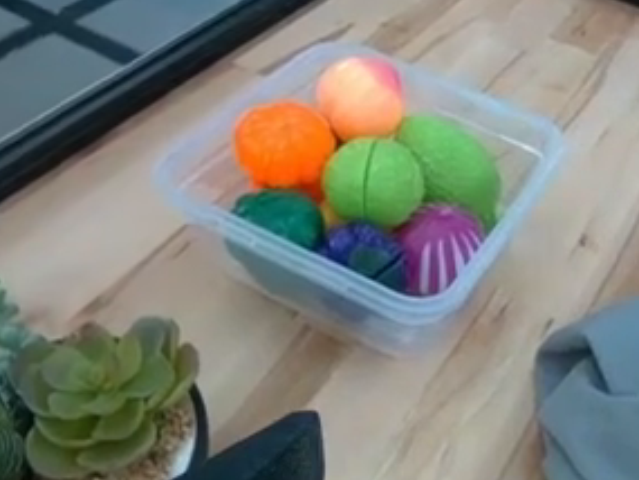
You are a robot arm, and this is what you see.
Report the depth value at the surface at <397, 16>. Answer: 62.4 centimeters
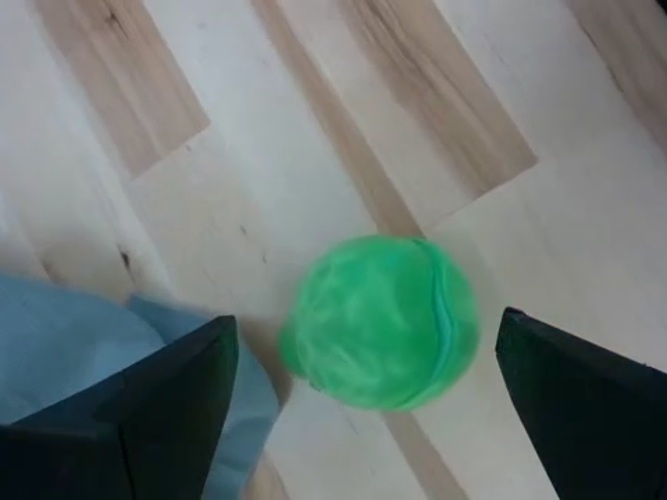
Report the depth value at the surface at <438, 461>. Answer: 15.0 centimeters
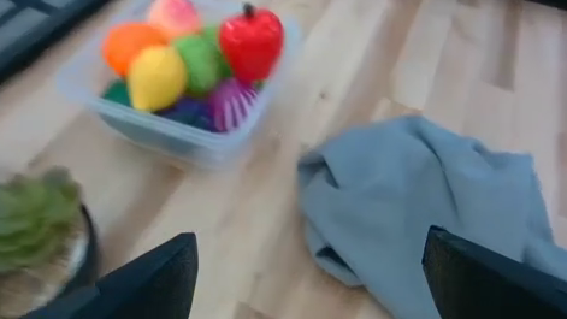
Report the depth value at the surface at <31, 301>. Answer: 20.8 centimeters
